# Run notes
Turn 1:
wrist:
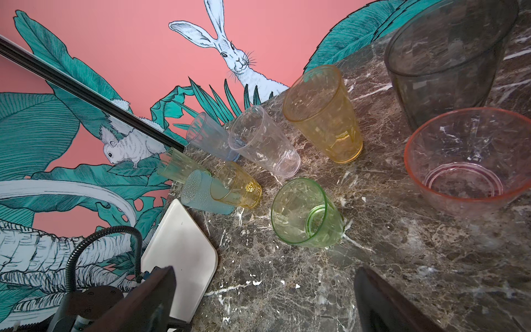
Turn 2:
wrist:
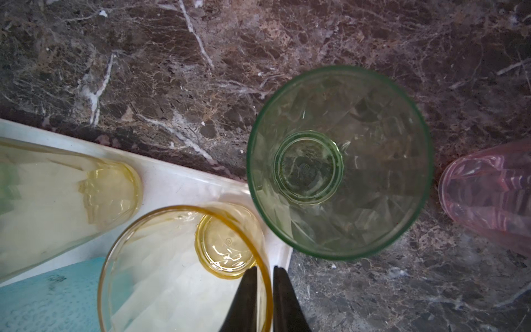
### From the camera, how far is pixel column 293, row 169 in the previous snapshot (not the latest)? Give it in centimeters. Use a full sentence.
The distance between the lens and pixel column 293, row 169 in the previous snapshot (not the latest) is 38.1 centimeters.

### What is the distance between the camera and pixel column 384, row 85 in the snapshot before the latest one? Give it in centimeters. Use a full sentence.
The z-distance from the camera to pixel column 384, row 85 in the snapshot before the latest one is 33.6 centimeters.

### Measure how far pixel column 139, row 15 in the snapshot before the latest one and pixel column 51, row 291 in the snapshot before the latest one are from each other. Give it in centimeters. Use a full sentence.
The distance from pixel column 139, row 15 in the snapshot before the latest one to pixel column 51, row 291 in the snapshot before the latest one is 75.7 centimeters.

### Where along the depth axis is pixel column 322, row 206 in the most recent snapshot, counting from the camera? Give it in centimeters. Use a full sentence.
The camera's distance to pixel column 322, row 206 in the most recent snapshot comes out to 16.8 centimeters.

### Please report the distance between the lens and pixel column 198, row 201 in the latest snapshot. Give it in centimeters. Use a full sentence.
Judging by eye, pixel column 198, row 201 in the latest snapshot is 17.9 centimeters from the camera.

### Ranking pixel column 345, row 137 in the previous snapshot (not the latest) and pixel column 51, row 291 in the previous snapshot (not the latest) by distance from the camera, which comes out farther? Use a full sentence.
Of pixel column 345, row 137 in the previous snapshot (not the latest) and pixel column 51, row 291 in the previous snapshot (not the latest), the camera is farther from pixel column 51, row 291 in the previous snapshot (not the latest).

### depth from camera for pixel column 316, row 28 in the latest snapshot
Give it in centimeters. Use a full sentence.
Relative to the camera, pixel column 316, row 28 in the latest snapshot sits at a depth of 17.6 centimeters.

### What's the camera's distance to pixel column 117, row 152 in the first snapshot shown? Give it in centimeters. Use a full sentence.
Measured from the camera, pixel column 117, row 152 in the first snapshot shown is 72.6 centimeters away.

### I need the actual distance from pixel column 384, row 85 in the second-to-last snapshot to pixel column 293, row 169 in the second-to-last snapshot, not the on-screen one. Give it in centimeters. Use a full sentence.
Going straight from pixel column 384, row 85 in the second-to-last snapshot to pixel column 293, row 169 in the second-to-last snapshot covers 21.6 centimeters.

